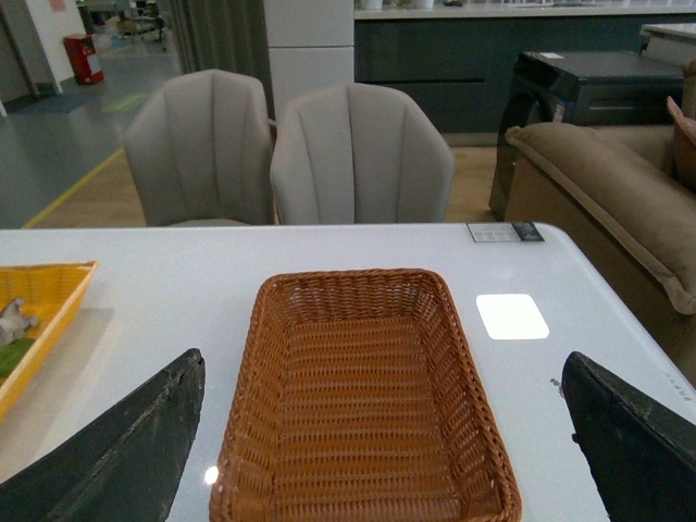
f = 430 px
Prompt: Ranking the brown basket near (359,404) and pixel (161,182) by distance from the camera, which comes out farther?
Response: pixel (161,182)

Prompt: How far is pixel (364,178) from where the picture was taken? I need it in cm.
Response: 118.3 centimetres

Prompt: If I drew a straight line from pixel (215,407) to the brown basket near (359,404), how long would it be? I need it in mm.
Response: 163 millimetres

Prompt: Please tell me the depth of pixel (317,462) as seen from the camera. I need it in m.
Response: 0.424 metres

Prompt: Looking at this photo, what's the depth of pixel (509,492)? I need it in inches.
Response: 13.2 inches

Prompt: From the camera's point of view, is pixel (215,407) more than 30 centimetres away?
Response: yes

